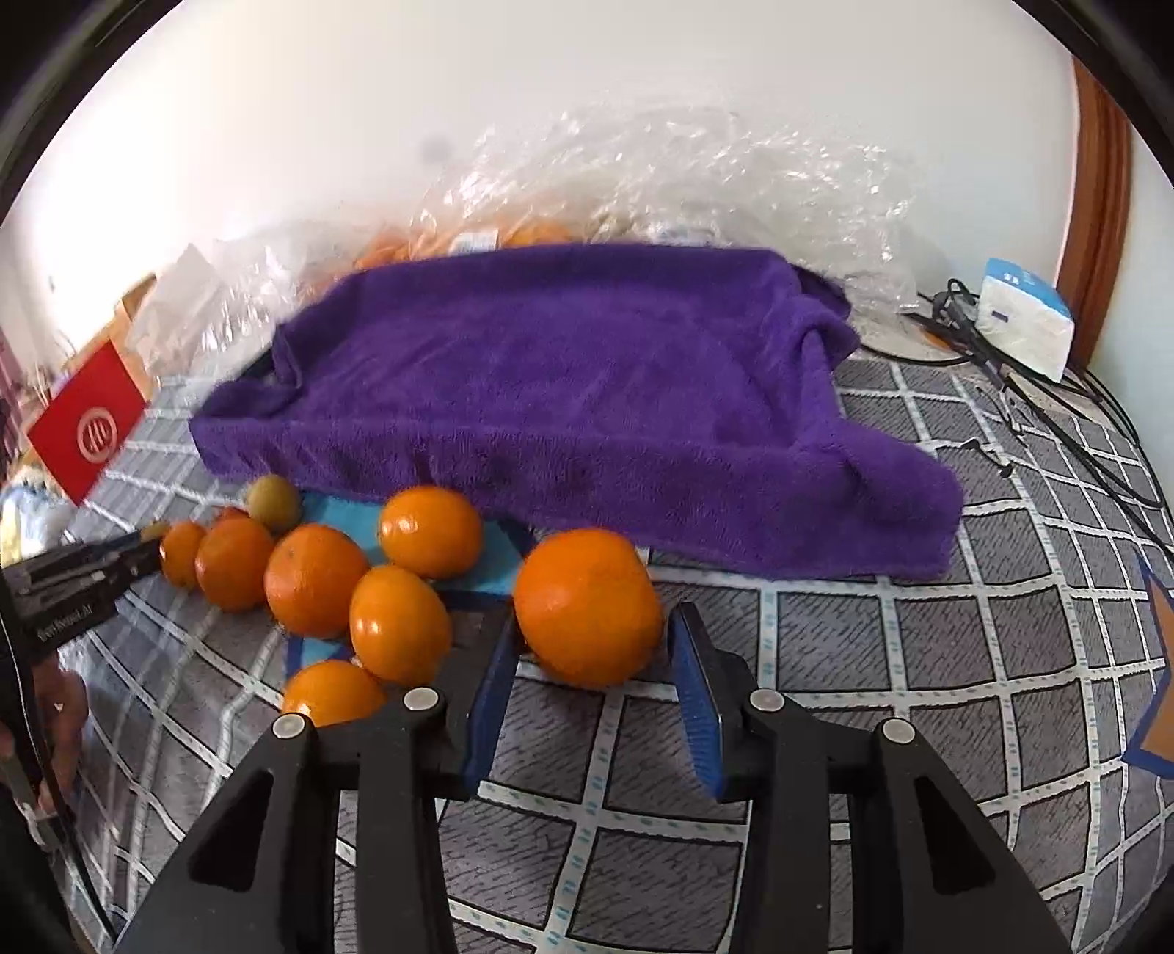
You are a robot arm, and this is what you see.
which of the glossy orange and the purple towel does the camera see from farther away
the purple towel
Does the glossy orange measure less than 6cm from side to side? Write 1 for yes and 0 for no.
1
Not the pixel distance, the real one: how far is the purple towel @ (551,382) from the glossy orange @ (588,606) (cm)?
approximately 13.9cm
